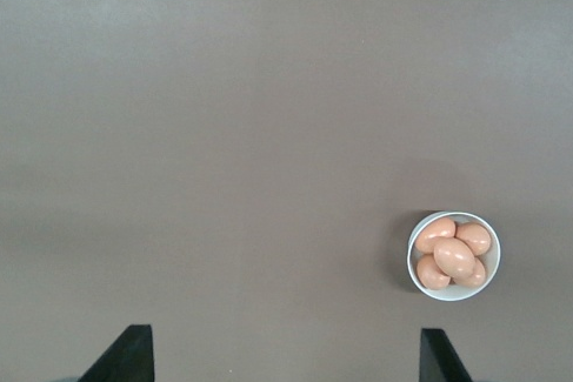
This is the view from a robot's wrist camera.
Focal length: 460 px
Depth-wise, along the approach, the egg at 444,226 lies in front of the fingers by 40.9 cm.
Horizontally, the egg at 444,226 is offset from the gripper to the right.
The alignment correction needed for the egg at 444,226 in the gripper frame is 17.2 cm to the right and 5.7 cm down.
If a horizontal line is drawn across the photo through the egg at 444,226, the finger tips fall below it.
